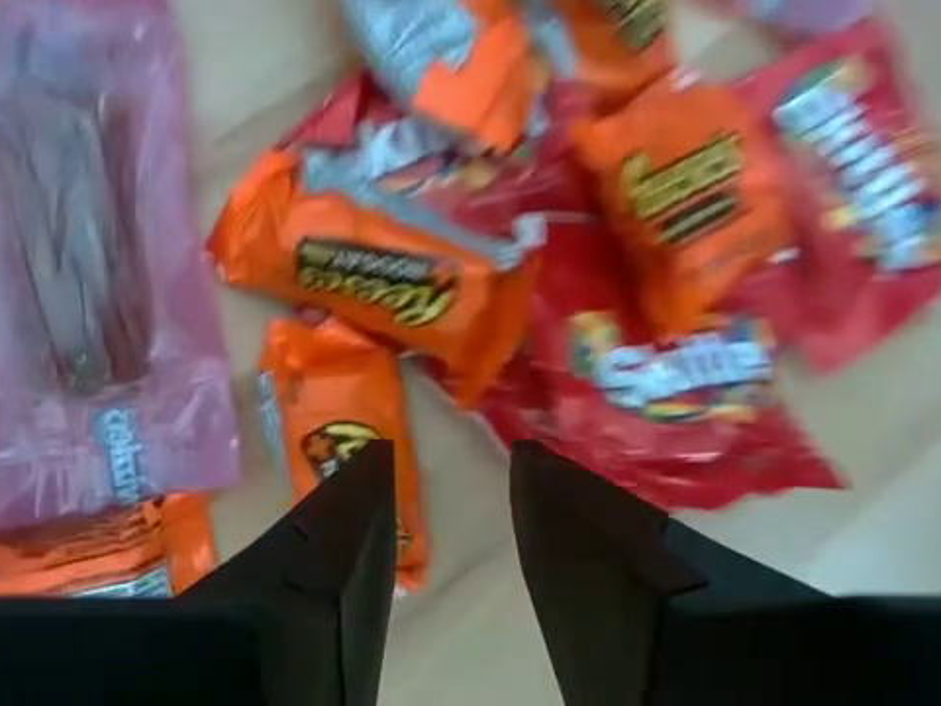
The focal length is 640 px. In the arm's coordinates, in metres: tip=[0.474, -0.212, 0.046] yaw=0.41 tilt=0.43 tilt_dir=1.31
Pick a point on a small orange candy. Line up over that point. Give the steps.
Small orange candy: at (338, 442)
Where the gripper would land: (396, 441)
Gap right in the picture ≈ -0.014 m
Gap up in the picture ≈ 0.001 m
Picture right, in the arm's axes = (cos(yaw), sin(yaw)) = (cos(0.41), sin(0.41)) = (0.917, 0.399)
Picture up, in the arm's axes = (-sin(yaw), cos(yaw)) = (-0.399, 0.917)
Move = gap right · picture right + gap up · picture up = -0.014 · (0.917, 0.399) + 0.001 · (-0.399, 0.917) = (-0.013, -0.005) m
Goal = tip + move = (0.474, -0.212) + (-0.013, -0.005) = (0.461, -0.217) m
Distance to move = √((-0.013)² + (-0.005)²) = 0.014 m
Lined up already (within 0.02 m)? 0.014 < 0.02, so yes
